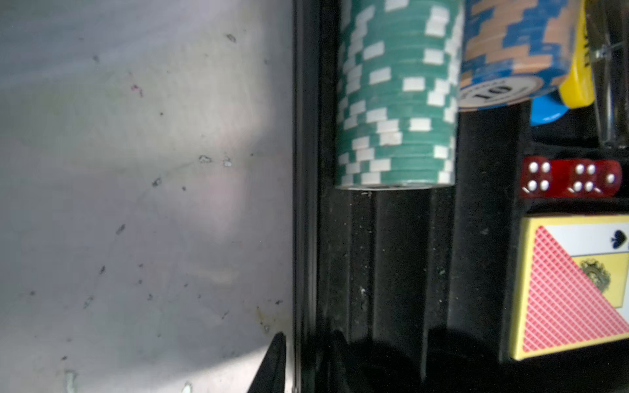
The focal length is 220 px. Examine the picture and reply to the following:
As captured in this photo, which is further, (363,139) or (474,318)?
(474,318)

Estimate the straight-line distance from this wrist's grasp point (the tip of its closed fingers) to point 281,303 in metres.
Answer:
0.017

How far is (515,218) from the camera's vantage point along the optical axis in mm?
104

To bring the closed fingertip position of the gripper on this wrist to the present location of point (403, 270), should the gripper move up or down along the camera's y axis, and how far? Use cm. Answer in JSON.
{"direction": "up", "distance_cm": 1.9}

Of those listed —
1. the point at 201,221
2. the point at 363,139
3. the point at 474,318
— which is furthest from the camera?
the point at 474,318

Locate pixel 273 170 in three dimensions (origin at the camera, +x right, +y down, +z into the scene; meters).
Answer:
(-0.016, -0.013, 0.096)

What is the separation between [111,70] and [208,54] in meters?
0.034

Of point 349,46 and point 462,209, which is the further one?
point 462,209

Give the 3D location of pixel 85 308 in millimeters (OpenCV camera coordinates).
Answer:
(-88, 39, 86)

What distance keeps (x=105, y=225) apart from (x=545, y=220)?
0.636ft

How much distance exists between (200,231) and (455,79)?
0.106m

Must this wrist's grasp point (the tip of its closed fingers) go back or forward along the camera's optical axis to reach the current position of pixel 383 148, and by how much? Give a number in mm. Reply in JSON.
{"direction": "back", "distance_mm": 27}

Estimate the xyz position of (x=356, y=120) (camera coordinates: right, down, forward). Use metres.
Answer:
(0.015, -0.025, 0.072)

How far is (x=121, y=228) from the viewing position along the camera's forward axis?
8.6 centimetres

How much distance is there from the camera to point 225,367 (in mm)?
100

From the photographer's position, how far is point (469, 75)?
76 mm

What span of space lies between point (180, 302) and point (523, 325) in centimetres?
16.4

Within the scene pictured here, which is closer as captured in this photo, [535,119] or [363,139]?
[363,139]

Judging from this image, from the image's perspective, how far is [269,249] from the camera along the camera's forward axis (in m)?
0.099

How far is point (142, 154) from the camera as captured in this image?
0.086 metres

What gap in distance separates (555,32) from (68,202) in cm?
17.3

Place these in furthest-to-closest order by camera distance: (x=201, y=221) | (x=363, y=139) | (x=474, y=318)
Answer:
(x=474, y=318), (x=201, y=221), (x=363, y=139)

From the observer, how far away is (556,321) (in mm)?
114

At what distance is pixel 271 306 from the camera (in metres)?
0.102

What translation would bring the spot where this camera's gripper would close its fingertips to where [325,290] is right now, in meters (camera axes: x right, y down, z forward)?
(0.007, -0.012, 0.007)

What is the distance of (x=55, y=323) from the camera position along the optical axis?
8.5 centimetres

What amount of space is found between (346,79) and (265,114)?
3.7cm
